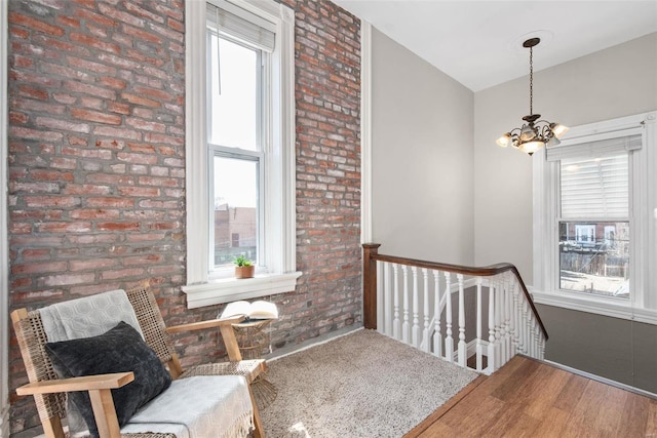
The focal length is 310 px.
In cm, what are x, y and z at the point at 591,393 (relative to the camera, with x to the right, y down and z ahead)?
(169, 112, 200)

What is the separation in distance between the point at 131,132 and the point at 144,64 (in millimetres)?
429

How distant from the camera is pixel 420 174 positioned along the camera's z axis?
148 inches

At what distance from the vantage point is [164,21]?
1950 millimetres

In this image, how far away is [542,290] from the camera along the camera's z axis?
3996mm

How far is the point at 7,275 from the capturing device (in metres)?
1.47

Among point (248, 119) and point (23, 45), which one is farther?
point (248, 119)

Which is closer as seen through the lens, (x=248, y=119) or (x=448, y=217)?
(x=248, y=119)

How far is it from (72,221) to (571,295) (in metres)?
4.92

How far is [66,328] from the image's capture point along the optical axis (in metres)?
1.37

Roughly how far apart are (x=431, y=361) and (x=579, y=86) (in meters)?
3.70

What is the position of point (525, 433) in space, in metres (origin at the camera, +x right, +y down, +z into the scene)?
(1.04, 1.14, 1.65)

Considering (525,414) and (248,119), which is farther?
(248,119)

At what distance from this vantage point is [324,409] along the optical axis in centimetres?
180

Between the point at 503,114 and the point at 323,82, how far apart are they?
2949mm

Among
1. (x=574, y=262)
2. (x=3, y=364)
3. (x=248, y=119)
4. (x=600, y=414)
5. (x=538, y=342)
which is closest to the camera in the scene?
(x=3, y=364)

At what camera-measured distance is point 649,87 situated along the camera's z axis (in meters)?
3.23

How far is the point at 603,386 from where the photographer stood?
2.07 meters

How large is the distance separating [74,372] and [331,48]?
2873mm

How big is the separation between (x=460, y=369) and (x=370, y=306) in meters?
0.98

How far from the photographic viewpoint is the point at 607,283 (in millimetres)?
3617

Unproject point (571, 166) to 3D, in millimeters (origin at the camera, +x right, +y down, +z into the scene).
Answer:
(3009, -649, 3861)

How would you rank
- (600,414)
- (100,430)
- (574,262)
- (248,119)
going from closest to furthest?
1. (100,430)
2. (600,414)
3. (248,119)
4. (574,262)
